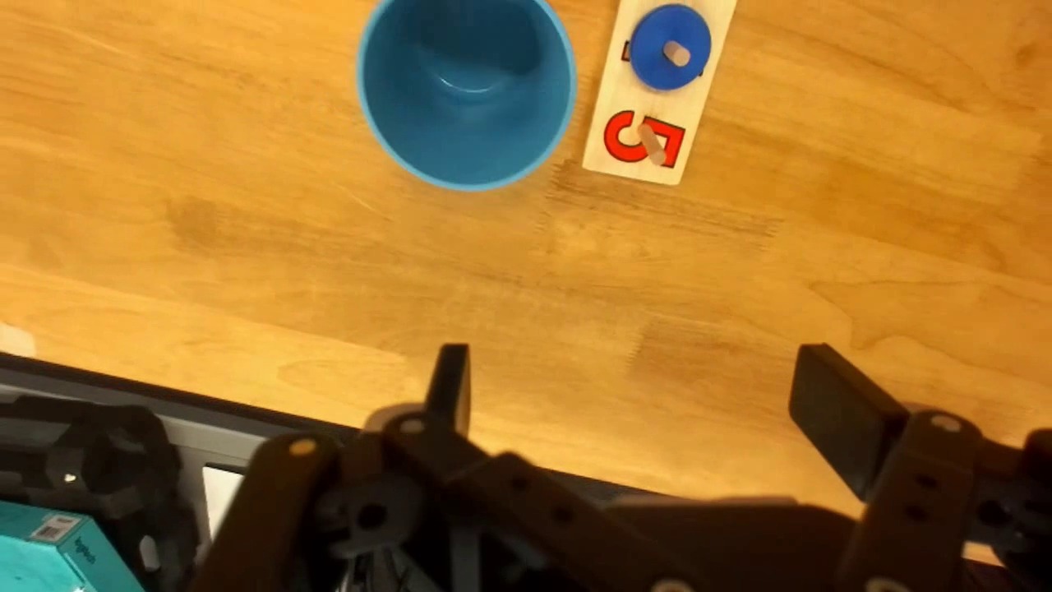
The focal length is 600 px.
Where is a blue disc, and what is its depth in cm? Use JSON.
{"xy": [657, 70], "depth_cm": 29.2}
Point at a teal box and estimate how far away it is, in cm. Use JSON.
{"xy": [61, 546], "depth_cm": 71.9}
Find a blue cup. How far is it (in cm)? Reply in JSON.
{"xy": [472, 141], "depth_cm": 29.4}
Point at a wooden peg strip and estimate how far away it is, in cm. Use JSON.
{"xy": [632, 160], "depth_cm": 32.2}
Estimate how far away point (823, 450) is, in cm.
14.7
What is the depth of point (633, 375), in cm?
40.0
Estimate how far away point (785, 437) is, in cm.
41.9
